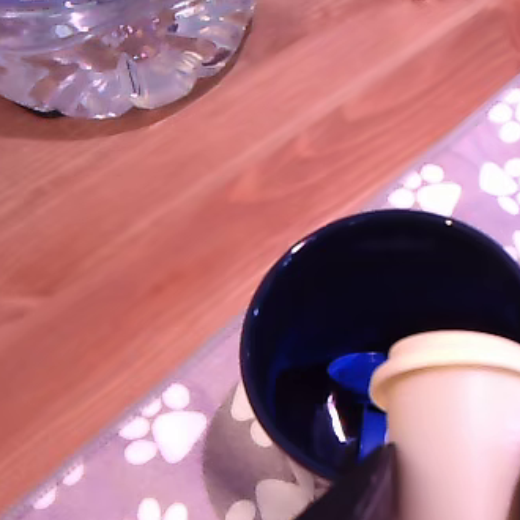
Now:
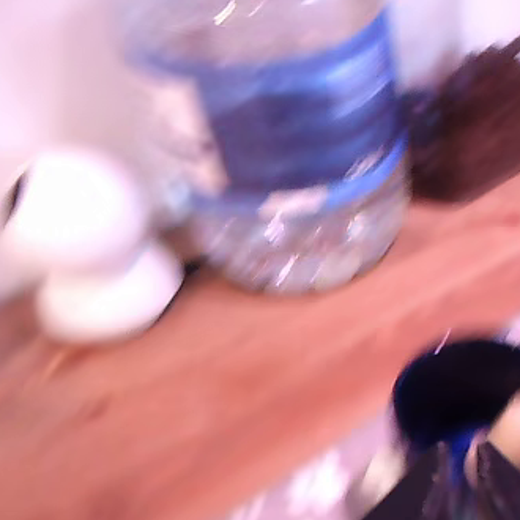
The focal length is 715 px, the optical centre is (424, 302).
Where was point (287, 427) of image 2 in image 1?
[115, 333]
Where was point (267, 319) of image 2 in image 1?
[68, 163]
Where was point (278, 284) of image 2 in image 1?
[80, 106]
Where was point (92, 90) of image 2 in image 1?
out of view
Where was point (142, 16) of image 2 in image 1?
out of view
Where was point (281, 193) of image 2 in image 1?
out of view
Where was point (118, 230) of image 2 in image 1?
out of view
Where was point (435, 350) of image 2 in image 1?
[315, 244]
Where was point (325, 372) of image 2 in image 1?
[164, 243]
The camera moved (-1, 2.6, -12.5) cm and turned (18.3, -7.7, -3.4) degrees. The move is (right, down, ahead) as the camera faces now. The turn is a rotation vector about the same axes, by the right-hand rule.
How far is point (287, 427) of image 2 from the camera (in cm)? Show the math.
In image 1: (115, 333)
Lens distortion: small
Without the rotation = (115, 333) rotated by (-18.3, 7.7, 3.4) degrees = (201, 549)
Parallax in y = 549 - 427 = 122 px
Pixels from centre = 549 - 302 = 247 px
Depth = (focal length * move down - pixels from centre * move ahead) / parallax = (715 * 2.6 - 247 * (-12.5)) / 122 = (1859 - (-3087.5)) / 122 = 4946.5 / 122 = 40.5 cm
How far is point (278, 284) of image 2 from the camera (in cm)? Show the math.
In image 1: (80, 106)
Lens distortion: small
Without the rotation = (80, 106) rotated by (-18.3, 7.7, 3.4) degrees = (207, 328)
Parallax in x = 207 - 278 = -71 px
Pixels from centre = 207 - 424 = -217 px
Depth = (focal length * move right - pixels from centre * move ahead) / parallax = (715 * (-1) - (-217) * (-12.5)) / (-71) = (-715 - 2712.5) / (-71) = -3427.5 / (-71) = 48.3 cm
